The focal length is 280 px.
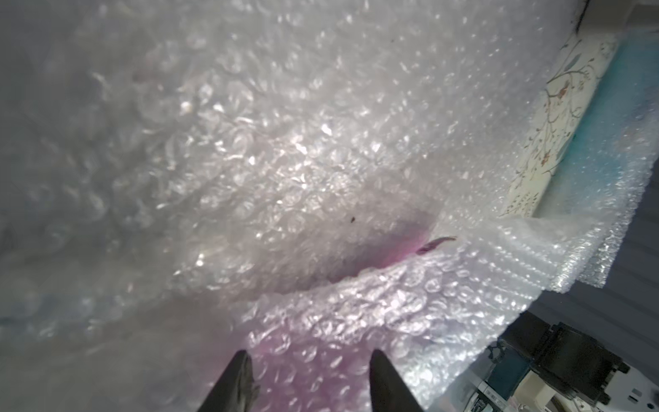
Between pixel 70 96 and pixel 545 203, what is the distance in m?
0.466

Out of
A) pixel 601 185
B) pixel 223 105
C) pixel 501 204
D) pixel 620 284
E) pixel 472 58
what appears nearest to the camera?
pixel 223 105

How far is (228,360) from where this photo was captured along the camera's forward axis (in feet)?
0.388

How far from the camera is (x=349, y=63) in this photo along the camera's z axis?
10.0 centimetres

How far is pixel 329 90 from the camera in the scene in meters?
0.099

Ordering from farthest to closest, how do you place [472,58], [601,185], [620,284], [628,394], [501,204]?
[620,284] > [628,394] > [601,185] > [501,204] > [472,58]

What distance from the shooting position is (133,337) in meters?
0.090

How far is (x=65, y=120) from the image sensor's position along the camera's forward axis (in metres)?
0.058

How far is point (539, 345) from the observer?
0.467m

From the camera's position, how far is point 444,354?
0.139 meters

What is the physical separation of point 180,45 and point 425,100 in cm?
10.8

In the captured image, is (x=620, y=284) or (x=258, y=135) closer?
(x=258, y=135)

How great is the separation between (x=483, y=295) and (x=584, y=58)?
244 mm

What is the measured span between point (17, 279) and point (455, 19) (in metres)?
0.174

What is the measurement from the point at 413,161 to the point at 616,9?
19.9 centimetres

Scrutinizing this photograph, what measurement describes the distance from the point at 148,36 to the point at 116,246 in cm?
5.3

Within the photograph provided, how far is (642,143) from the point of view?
31.4 centimetres

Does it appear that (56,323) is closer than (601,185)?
Yes

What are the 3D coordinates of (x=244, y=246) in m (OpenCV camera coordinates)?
(-0.032, 0.014, 0.105)

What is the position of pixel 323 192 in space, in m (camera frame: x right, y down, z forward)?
(-0.003, -0.005, 0.119)

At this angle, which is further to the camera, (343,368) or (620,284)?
(620,284)

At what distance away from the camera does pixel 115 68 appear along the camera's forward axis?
0.060 meters

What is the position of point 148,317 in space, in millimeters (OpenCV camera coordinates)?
(-61, 35, 91)
